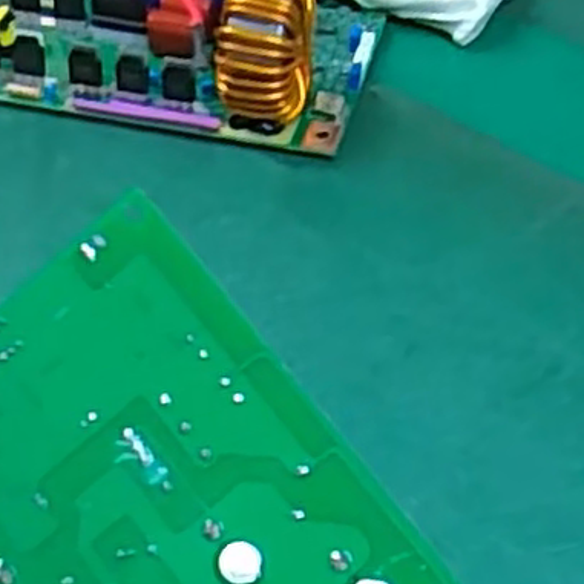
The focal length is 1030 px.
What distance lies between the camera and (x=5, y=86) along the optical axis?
51.8 cm

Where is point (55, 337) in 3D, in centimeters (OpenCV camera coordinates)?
(-5.8, 1.1, 25.2)

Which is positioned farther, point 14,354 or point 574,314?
point 574,314

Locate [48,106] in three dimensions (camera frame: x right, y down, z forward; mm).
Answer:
(-119, -90, 514)

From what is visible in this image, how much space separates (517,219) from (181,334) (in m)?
0.256

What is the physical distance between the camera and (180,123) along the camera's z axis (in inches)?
19.90

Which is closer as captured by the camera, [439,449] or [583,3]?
[439,449]

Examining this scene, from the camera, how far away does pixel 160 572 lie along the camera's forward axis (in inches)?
9.28

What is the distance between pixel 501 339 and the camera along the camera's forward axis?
1.364 feet

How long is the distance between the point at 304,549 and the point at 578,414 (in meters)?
0.192

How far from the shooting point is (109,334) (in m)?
0.249

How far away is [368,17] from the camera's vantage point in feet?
1.872

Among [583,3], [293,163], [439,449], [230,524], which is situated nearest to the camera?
[230,524]

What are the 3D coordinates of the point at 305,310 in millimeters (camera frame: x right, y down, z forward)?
(6, 8, 427)

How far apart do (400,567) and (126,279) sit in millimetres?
94

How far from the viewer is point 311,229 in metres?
0.460

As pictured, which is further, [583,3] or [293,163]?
[583,3]

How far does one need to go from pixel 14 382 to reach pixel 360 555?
0.094 metres

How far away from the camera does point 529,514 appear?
14.11 inches

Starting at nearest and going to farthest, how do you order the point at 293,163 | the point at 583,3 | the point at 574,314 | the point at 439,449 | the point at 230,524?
the point at 230,524
the point at 439,449
the point at 574,314
the point at 293,163
the point at 583,3

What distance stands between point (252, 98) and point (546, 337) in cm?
17.5

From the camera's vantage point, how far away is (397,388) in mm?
399

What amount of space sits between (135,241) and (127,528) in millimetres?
69
